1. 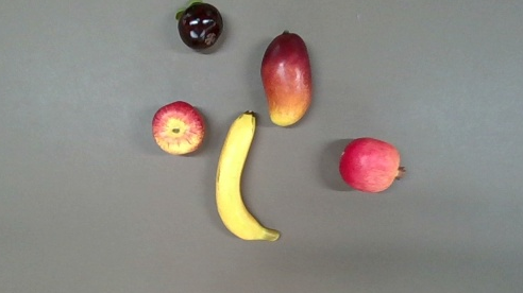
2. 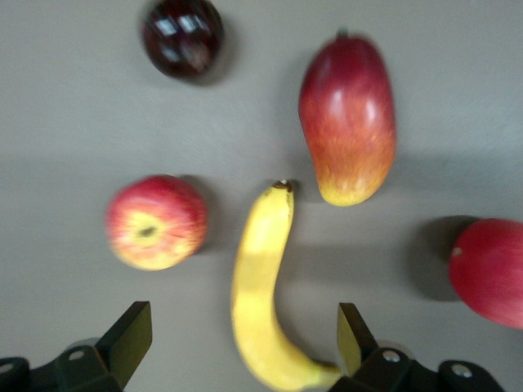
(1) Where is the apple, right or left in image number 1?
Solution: Left
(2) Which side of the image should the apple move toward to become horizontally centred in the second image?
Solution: Right
